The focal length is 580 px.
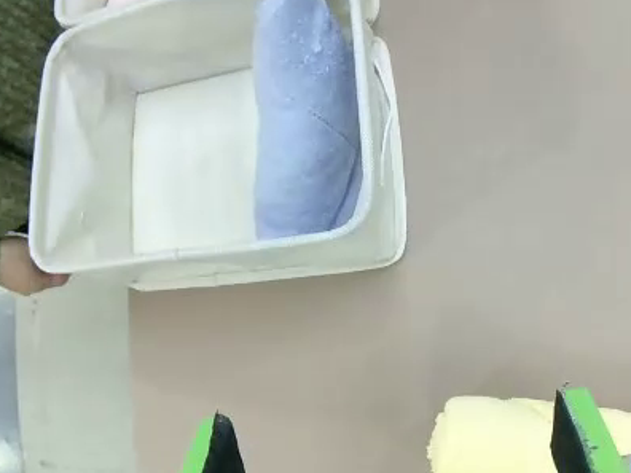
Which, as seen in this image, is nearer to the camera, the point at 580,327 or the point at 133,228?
the point at 580,327

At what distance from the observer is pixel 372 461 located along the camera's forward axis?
465 mm

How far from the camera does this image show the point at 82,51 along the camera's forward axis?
0.487 meters

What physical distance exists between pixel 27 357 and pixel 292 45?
1624mm

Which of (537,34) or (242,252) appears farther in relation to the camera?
(537,34)

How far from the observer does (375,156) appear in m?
0.373

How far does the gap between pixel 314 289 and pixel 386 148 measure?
0.449 ft

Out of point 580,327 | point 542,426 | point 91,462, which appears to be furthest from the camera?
point 91,462

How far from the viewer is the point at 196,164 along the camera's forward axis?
55.2 centimetres

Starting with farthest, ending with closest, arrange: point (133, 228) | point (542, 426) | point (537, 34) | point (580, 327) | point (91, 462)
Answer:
point (91, 462) > point (133, 228) > point (537, 34) > point (580, 327) > point (542, 426)

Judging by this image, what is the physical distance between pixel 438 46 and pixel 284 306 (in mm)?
277

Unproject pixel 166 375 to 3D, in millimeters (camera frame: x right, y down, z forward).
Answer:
(-144, 132, 532)

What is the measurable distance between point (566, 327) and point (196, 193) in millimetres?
356

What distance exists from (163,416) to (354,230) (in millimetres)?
297

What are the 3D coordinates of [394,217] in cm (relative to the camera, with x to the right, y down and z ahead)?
(6.4, -1.6, 46.7)

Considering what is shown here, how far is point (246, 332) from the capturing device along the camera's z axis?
0.516 m

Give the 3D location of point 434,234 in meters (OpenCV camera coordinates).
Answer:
(0.100, -0.002, 0.483)

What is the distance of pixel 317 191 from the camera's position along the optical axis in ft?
1.441

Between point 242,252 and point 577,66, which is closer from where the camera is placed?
point 242,252

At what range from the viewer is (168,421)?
0.525 m

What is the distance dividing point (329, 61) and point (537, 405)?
294mm

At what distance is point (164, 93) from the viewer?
0.579m

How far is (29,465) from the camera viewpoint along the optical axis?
158.2 cm
